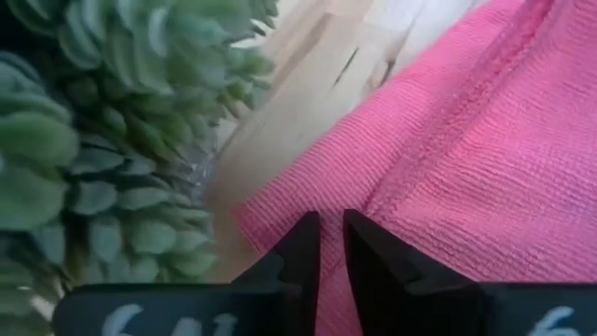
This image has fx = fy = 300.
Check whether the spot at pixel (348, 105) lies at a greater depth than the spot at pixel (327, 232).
Yes.
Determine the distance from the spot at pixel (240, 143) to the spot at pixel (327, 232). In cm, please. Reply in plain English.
Straight-line distance, the spot at pixel (240, 143) to the spot at pixel (327, 232): 6 cm.
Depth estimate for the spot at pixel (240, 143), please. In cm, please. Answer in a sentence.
The range from the camera to the spot at pixel (240, 143) is 14 cm.
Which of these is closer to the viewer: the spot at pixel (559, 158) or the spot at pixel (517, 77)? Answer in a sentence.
For the spot at pixel (559, 158) versus the spot at pixel (517, 77), closer to the camera is the spot at pixel (559, 158).
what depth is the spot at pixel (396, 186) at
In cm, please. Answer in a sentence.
The range from the camera to the spot at pixel (396, 186) is 11 cm.
